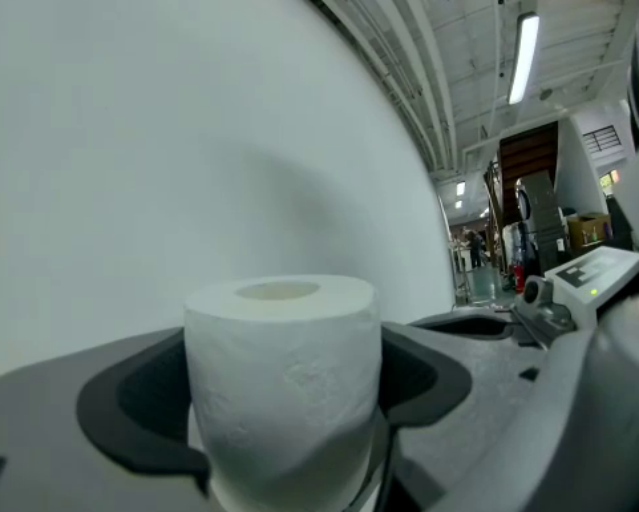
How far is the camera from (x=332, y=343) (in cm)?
7.2

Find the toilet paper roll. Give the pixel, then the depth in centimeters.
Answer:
(280, 398), 7.0 centimeters

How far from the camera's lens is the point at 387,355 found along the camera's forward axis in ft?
0.296

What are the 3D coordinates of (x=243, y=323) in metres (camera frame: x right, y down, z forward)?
(-0.025, 0.024, 0.064)

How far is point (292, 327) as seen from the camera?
0.216ft

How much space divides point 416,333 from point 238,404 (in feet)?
0.281

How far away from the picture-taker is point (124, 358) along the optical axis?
0.055 meters

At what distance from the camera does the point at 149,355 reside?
6.1 cm

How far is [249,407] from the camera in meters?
0.069

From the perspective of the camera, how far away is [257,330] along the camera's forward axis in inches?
2.52

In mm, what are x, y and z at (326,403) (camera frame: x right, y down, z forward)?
(5, 61, 75)

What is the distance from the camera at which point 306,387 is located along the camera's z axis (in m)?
0.071
